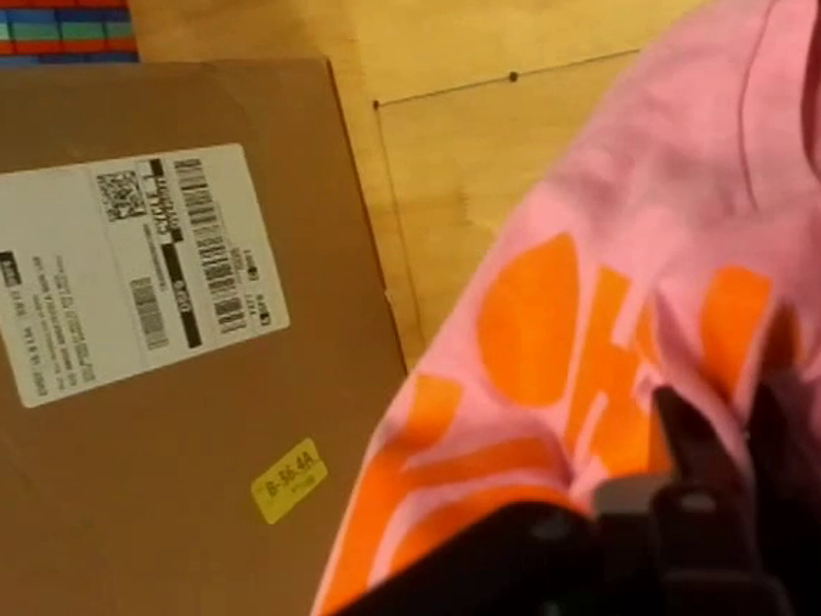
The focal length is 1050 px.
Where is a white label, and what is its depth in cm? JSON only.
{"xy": [125, 277], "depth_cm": 49.7}
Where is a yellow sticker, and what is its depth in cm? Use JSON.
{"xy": [288, 483], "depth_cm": 56.0}
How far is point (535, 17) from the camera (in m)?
0.533
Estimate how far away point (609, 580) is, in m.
0.121
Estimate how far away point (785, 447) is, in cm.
14.4
